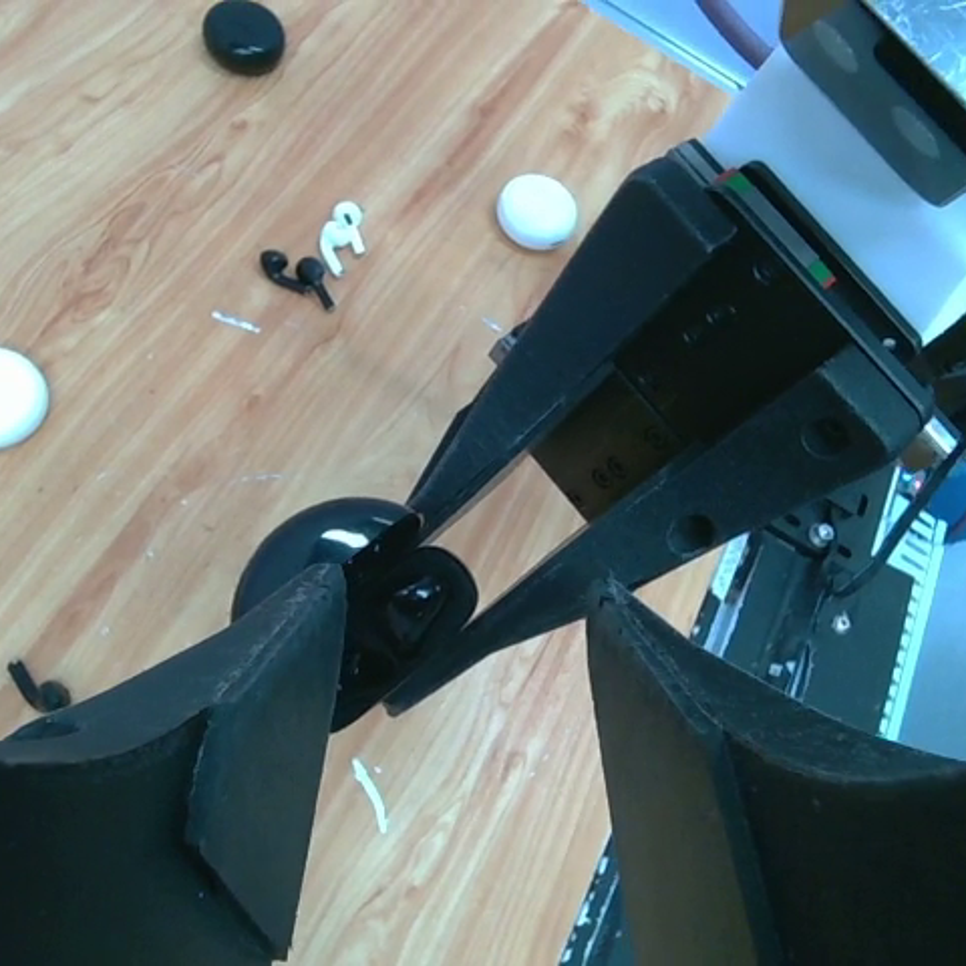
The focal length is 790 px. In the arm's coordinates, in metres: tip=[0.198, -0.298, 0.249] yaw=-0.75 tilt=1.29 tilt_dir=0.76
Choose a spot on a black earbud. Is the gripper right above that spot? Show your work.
Black earbud: at (312, 272)
Spot straight below the gripper: (442, 607)
Error right in the image ≈ -0.043 m
Error up in the image ≈ 0.238 m
Image right, in the arm's axes = (cos(yaw), sin(yaw)) = (cos(-0.75), sin(-0.75)) = (0.732, -0.682)
Image up, in the arm's axes = (-sin(yaw), cos(yaw)) = (0.682, 0.732)
Move = error right * image right + error up * image up = -0.043 * (0.732, -0.682) + 0.238 * (0.682, 0.732) = (0.131, 0.204) m
Target = tip + move = (0.198, -0.298) + (0.131, 0.204) = (0.329, -0.094) m
Distance to move = sqrt(0.131^2 + 0.204^2) = 0.242 m
Lined up (within 0.02 m)? 0.242 >= 0.02, so no
